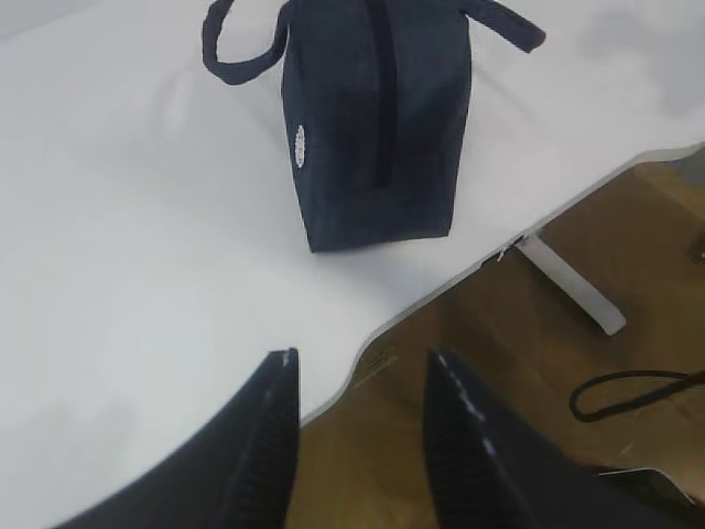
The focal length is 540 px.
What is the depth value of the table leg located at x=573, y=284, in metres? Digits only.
1.122

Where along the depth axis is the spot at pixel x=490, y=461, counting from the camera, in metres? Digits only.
0.076

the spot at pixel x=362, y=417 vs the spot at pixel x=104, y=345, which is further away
spot at pixel x=362, y=417

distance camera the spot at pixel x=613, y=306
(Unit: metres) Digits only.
1.096

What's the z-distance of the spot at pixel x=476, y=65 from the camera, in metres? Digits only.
0.589

